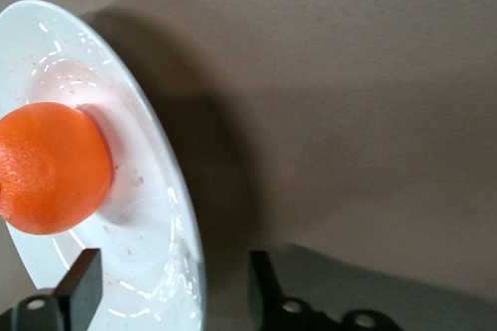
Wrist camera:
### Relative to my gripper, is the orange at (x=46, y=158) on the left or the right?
left

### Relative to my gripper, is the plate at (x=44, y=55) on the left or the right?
left

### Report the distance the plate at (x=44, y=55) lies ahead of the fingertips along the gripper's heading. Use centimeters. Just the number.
7.5

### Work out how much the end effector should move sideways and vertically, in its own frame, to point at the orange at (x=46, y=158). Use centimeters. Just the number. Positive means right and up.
(-6.8, 4.1)

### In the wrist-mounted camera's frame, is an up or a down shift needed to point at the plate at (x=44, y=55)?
up

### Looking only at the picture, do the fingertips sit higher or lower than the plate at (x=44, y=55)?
lower

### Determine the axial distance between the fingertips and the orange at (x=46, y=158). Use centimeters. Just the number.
3.6

